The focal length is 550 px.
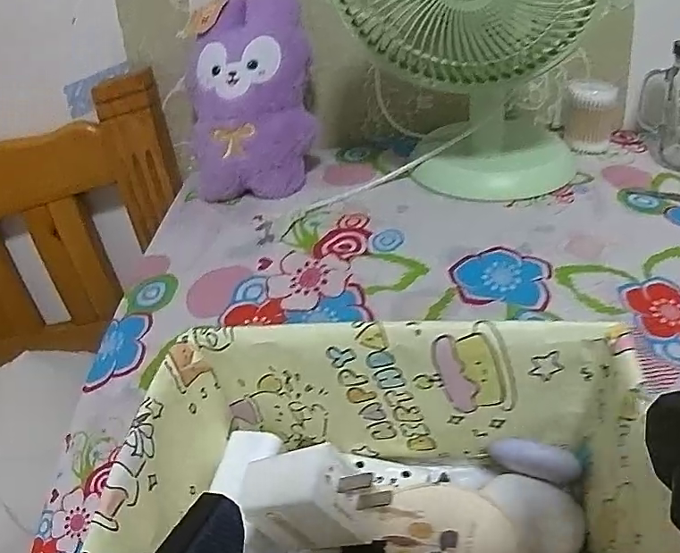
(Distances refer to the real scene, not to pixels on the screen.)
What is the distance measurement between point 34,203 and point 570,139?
66.4cm

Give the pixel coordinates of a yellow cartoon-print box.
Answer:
[638, 432]

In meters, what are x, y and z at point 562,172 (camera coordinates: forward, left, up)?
(0.501, -0.213, 0.106)

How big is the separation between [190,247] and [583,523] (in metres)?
0.414

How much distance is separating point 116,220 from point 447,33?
49.4 centimetres

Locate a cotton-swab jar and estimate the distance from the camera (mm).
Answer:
(590, 115), 537 mm

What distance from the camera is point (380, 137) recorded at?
64.2 cm

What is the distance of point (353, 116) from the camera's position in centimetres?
62.8

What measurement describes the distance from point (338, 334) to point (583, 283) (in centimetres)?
23.3

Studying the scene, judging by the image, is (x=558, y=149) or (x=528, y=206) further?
(x=558, y=149)

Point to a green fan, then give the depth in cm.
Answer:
[468,13], 36.4 cm

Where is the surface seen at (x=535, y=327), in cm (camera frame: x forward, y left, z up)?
(20.8, -7.7, -2.0)

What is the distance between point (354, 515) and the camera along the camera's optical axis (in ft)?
0.645

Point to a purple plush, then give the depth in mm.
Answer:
[248,94], 515 mm

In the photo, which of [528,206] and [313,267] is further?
[528,206]

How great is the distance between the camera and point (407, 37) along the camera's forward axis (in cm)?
39.6

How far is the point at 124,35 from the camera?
56.6 centimetres

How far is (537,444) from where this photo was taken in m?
0.227

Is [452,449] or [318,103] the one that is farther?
[318,103]

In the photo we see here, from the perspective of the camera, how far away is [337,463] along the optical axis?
7.87 inches

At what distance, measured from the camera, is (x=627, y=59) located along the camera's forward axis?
0.566 meters

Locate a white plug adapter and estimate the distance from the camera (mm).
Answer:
[316,495], 187 mm
